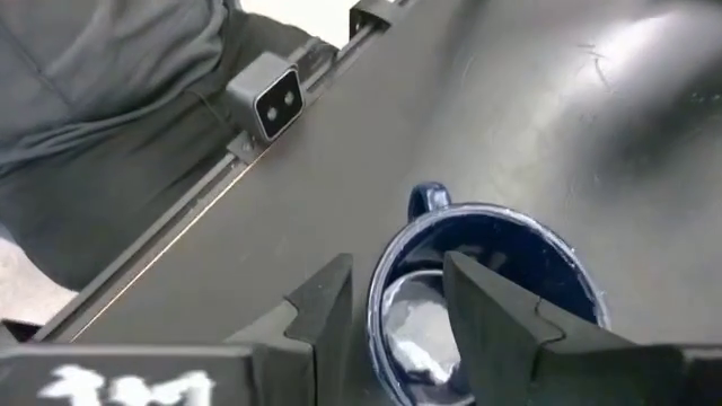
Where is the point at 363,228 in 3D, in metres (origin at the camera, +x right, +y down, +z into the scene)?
(0.001, 0.017, 0.253)

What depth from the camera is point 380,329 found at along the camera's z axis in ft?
0.444

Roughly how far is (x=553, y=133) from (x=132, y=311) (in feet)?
1.084

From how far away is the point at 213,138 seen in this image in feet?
1.613

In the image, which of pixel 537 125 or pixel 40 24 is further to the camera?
pixel 40 24

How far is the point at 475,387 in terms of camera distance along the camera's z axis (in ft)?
0.270

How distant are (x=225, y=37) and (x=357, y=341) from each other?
51.8cm

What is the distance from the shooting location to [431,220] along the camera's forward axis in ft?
0.510

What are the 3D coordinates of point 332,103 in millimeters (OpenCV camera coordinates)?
(-25, -81, 294)

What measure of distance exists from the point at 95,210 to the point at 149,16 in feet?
0.799

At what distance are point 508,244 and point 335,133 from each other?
163 mm

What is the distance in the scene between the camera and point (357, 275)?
0.783ft

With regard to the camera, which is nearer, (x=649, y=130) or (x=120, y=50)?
(x=649, y=130)

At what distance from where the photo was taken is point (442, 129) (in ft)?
0.957

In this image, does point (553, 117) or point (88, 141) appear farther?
point (88, 141)

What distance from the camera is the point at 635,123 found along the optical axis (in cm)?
30.6

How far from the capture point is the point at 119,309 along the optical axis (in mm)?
221
